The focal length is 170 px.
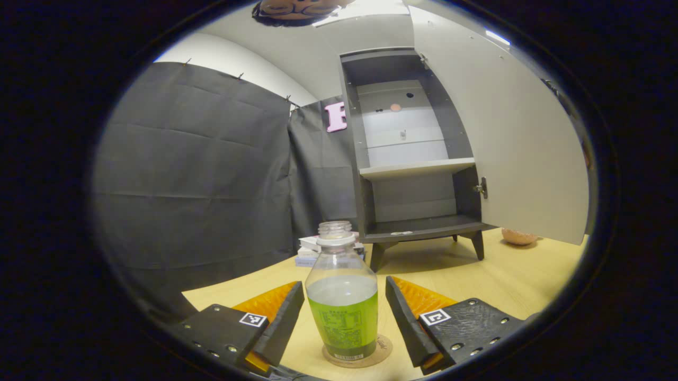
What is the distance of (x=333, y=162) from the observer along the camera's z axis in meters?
1.14

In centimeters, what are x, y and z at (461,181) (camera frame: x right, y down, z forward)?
(45.0, -4.3, 50.1)

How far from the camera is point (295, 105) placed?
1491 mm

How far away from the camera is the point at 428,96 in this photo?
0.63m

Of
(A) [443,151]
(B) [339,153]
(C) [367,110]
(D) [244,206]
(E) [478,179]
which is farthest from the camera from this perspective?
(B) [339,153]

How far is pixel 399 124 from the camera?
698 millimetres

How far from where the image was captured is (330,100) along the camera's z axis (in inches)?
50.79

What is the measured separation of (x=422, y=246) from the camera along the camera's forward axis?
618 millimetres

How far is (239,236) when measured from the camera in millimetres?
823

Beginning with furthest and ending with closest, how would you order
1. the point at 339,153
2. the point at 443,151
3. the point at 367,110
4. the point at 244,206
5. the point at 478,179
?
the point at 339,153, the point at 244,206, the point at 367,110, the point at 443,151, the point at 478,179

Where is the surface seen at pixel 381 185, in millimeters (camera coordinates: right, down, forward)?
(183, -29, 702)

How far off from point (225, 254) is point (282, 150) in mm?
934

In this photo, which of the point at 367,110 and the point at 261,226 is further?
the point at 261,226

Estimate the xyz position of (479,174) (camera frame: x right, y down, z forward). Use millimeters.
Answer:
(380, -53, 338)

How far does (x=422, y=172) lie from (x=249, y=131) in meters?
1.08

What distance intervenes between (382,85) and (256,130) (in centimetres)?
89.3

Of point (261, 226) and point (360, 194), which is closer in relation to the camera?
point (360, 194)

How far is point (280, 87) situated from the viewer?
1795 millimetres

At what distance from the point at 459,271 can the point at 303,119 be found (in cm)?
152.4

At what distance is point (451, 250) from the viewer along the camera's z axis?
19.54 inches

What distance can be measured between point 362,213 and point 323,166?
77.0cm

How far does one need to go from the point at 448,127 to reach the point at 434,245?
21.77 inches
